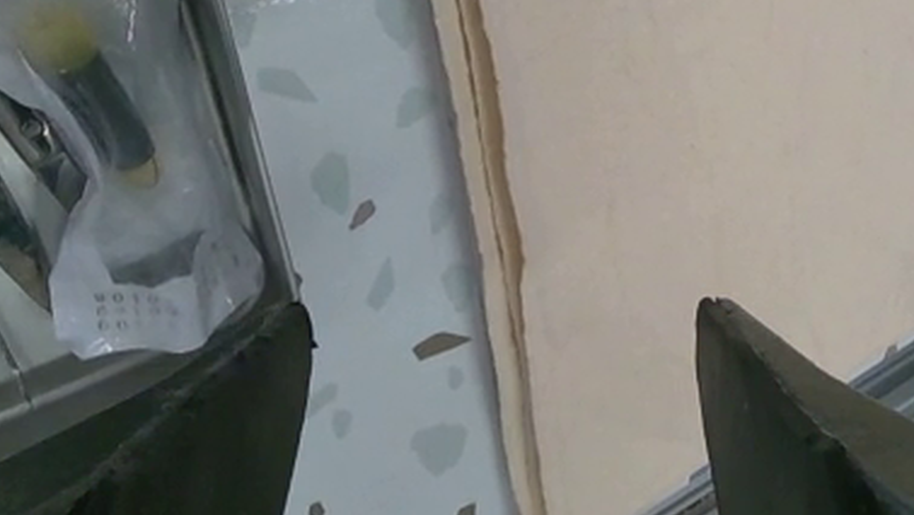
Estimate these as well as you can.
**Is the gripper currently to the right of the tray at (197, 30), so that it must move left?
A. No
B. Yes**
B. Yes

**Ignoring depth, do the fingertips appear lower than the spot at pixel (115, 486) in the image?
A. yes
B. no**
B. no

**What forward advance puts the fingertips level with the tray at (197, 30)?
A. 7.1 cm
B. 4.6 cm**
A. 7.1 cm

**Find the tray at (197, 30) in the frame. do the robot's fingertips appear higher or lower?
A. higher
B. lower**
B. lower

